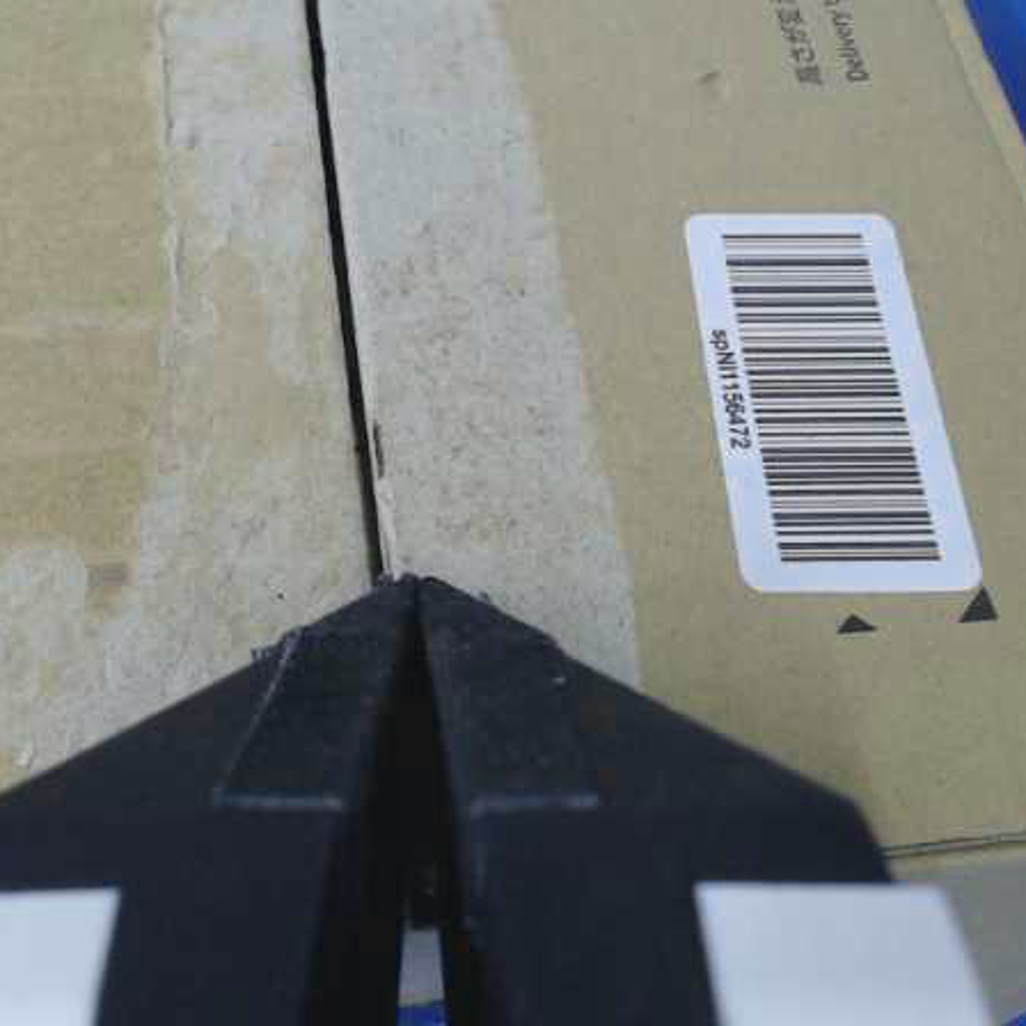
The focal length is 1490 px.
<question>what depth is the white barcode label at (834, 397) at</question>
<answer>approx. 19.2 centimetres</answer>
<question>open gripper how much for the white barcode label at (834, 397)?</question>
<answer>approx. 3.0 centimetres</answer>
